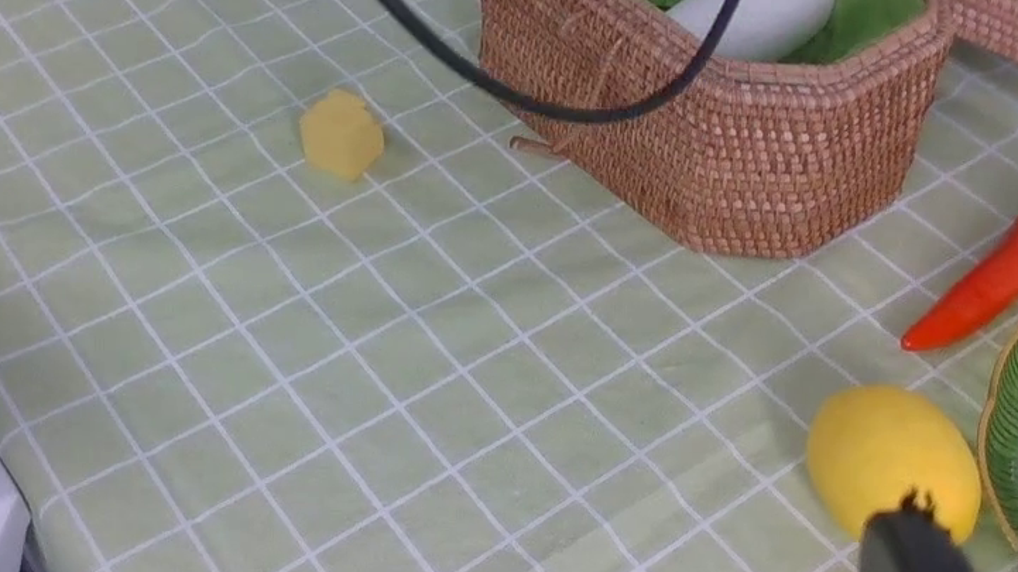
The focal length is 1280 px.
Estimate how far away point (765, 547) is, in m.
0.589
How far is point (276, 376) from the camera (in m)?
0.661
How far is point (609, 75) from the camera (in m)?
0.688
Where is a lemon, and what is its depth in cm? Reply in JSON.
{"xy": [894, 461], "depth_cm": 55.3}
